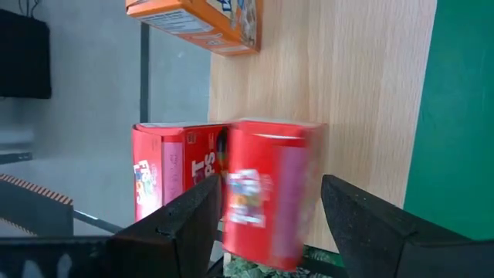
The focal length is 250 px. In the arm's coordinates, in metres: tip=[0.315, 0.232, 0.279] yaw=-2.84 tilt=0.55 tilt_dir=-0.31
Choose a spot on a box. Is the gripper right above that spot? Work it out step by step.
Box: pixel (217, 23)
Going straight down, the gripper lands at: (280, 180)
Offset right in the picture ≈ -0.058 m
Offset up in the picture ≈ 0.098 m
Picture right, in the arm's axes = (cos(yaw), sin(yaw)) = (cos(-2.84), sin(-2.84)) = (-0.955, -0.297)
Picture up, in the arm's axes = (-sin(yaw), cos(yaw)) = (0.297, -0.955)
Move = offset right × picture right + offset up × picture up = -0.058 × (-0.955, -0.297) + 0.098 × (0.297, -0.955) = (0.084, -0.076) m
Target = tip + move = (0.315, 0.232) + (0.084, -0.076) = (0.399, 0.156) m
Length of the move = √(0.084² + (-0.076)²) = 0.113 m
Lined up (within 0.02 m)? 0.113 ≥ 0.02, so no
